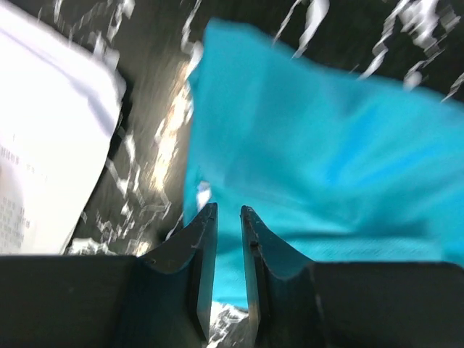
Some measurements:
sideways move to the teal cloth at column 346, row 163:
6.8 centimetres right
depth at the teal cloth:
16.5 centimetres
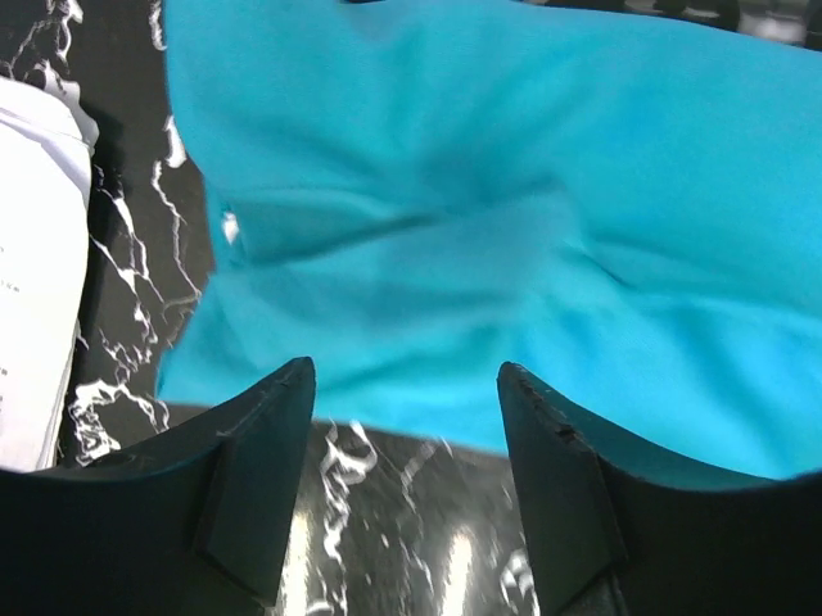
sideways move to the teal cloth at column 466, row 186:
2.3 centimetres right
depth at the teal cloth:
20.5 centimetres
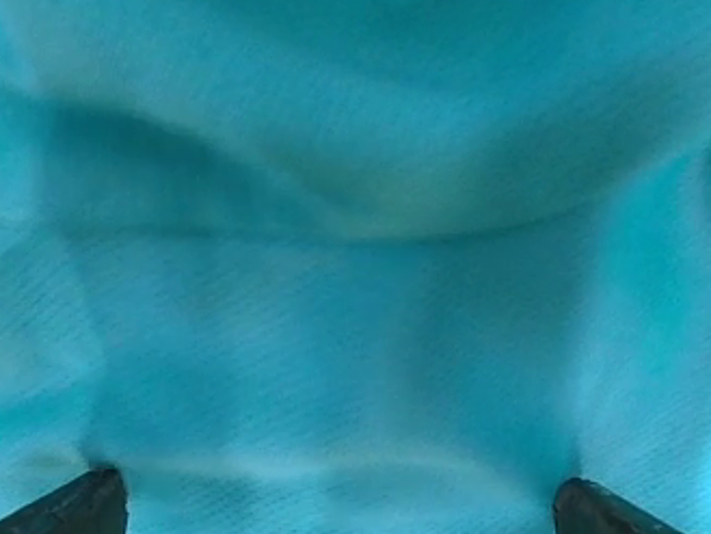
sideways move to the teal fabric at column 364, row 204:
0.4 centimetres right
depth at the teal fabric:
11.9 centimetres
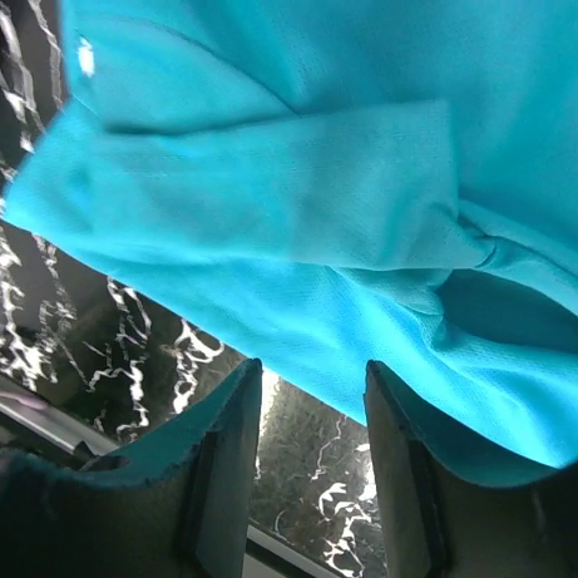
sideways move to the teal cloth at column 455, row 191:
4.2 centimetres right
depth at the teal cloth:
14.2 centimetres
